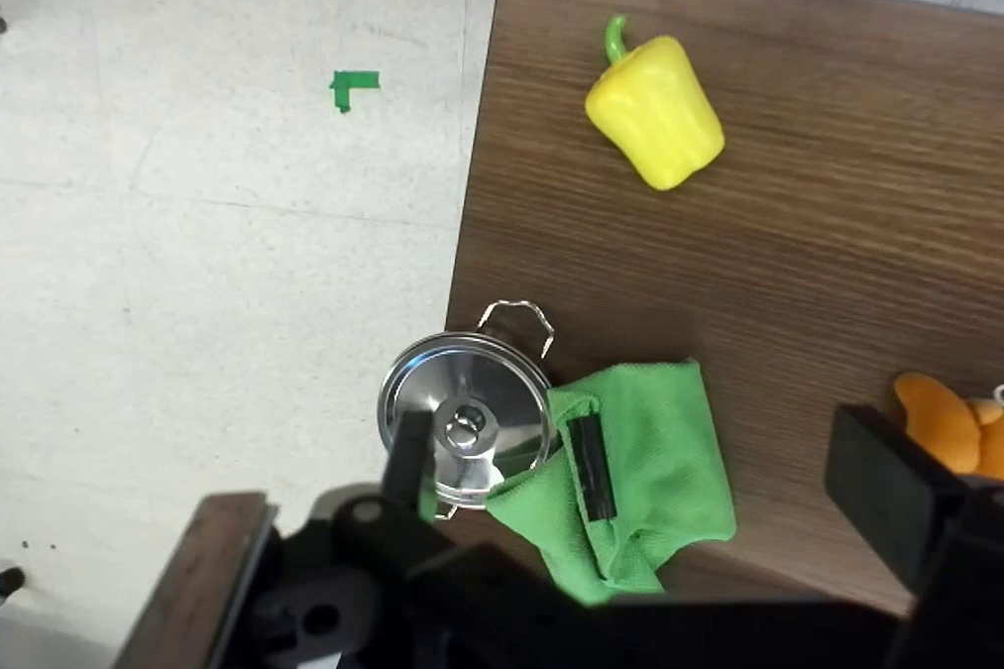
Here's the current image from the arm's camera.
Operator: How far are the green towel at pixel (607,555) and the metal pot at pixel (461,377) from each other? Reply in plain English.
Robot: A straight line from the green towel at pixel (607,555) to the metal pot at pixel (461,377) would be 4.8in long.
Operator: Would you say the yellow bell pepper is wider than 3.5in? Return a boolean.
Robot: false
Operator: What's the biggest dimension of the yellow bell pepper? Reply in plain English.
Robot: The longest measurement of the yellow bell pepper is around 2.9in.
